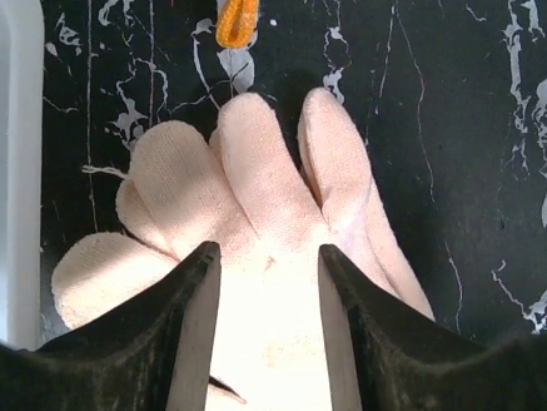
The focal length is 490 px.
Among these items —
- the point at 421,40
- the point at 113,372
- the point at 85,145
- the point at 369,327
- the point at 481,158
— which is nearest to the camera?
the point at 113,372

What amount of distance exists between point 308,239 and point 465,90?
11.4 cm

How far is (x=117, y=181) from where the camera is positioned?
0.597ft

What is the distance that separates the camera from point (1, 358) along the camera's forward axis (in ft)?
0.12

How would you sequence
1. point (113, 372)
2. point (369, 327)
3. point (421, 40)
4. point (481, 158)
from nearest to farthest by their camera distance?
point (113, 372), point (369, 327), point (421, 40), point (481, 158)

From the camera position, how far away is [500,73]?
0.24 meters

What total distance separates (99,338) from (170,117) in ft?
0.40

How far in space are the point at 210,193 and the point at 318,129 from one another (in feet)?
0.16

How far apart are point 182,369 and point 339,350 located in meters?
0.03

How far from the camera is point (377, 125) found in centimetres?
22.0

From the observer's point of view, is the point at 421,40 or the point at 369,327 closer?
the point at 369,327

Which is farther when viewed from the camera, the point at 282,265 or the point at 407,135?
the point at 407,135

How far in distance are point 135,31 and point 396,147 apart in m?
0.12

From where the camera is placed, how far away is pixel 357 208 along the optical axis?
20.0 cm

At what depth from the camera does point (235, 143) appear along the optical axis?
182mm

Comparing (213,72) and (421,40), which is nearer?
(213,72)

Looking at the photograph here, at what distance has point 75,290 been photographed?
16.7 centimetres

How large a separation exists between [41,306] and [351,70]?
6.12 inches

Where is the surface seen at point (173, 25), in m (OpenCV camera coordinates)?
(-0.037, -0.067, 0.179)

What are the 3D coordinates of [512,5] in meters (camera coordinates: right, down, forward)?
(0.118, -0.098, 0.237)

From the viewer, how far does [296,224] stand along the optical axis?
0.620 ft

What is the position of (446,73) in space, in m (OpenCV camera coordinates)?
(0.081, -0.062, 0.229)

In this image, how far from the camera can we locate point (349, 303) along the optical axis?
0.313 feet
